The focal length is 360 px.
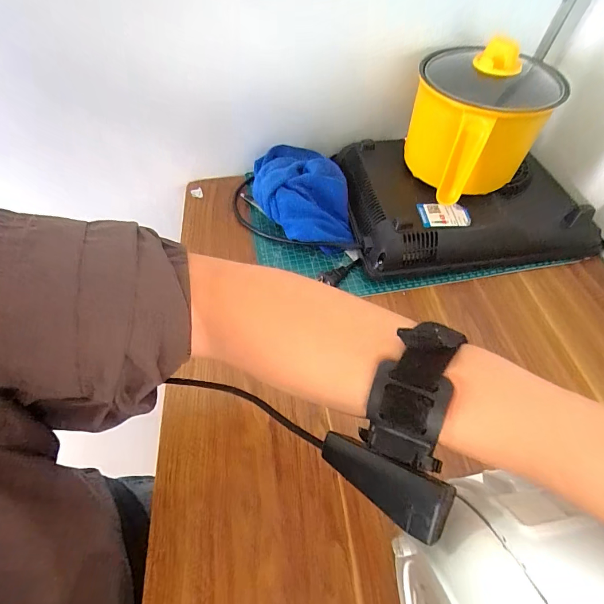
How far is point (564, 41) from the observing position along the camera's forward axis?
20.51 inches

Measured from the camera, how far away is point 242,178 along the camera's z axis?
0.62 metres

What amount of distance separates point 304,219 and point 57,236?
0.34 m

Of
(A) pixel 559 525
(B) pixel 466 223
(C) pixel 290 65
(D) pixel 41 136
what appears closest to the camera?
(A) pixel 559 525

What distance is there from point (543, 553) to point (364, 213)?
404mm

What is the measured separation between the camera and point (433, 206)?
1.560ft

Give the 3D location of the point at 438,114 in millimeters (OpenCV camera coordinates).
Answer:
(166, -228, 434)

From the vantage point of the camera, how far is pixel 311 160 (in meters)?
0.51

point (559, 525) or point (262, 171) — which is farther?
point (262, 171)

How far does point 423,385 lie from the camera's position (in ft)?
0.54

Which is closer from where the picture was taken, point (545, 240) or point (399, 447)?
point (399, 447)

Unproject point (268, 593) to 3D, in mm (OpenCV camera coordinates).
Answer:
(-27, 234, 286)

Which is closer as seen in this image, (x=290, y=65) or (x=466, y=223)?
(x=290, y=65)

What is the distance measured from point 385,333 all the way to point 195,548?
268 mm

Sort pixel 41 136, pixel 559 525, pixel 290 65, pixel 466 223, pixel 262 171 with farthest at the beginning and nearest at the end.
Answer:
pixel 41 136 → pixel 262 171 → pixel 466 223 → pixel 290 65 → pixel 559 525

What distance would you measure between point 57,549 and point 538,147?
0.76 metres

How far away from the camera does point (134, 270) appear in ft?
0.66

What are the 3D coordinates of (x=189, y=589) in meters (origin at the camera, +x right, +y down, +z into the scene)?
(-0.091, 0.233, 0.289)

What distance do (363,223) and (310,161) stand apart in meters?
0.12

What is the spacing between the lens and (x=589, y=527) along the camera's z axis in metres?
0.16

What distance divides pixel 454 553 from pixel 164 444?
0.28m

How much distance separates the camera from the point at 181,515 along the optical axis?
32.1 centimetres

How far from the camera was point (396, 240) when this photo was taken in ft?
1.50
